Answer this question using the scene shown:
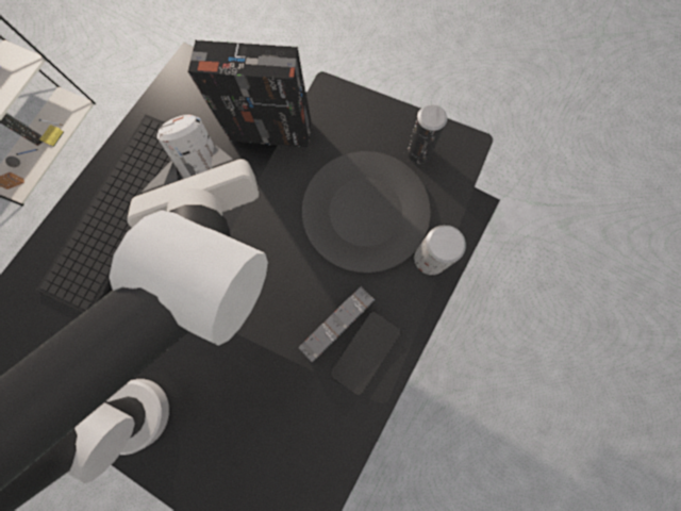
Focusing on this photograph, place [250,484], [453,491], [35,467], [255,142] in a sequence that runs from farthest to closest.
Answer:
[453,491] → [255,142] → [250,484] → [35,467]

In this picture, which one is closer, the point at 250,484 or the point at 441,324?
the point at 250,484

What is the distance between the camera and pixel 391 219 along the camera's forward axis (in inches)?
28.83

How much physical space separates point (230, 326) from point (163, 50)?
2.13 m

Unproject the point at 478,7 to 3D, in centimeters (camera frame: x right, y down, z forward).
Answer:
(74.4, -133.5, 190.9)

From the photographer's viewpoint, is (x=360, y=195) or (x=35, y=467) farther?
(x=360, y=195)

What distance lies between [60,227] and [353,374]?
0.69 meters

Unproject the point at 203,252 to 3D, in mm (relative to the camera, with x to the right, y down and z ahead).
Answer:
(-115, -2, 299)

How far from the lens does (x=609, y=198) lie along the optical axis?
64.85 inches

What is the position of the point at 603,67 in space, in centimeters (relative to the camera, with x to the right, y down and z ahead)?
(134.5, -95.9, 180.6)

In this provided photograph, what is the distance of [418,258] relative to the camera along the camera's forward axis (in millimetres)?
673

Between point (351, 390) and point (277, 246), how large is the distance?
31.7cm

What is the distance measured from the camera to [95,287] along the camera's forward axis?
2.307ft

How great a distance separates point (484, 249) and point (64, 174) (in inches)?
81.14

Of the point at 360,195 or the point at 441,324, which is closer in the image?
the point at 360,195

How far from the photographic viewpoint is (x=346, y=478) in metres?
0.63

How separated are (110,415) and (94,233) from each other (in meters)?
0.39

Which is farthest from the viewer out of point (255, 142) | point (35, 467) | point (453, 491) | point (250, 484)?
point (453, 491)

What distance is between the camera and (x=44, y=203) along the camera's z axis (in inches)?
67.56

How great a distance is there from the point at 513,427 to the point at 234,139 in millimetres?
1490

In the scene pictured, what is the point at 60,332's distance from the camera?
0.29 m

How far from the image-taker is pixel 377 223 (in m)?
0.73

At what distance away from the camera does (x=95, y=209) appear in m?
0.74
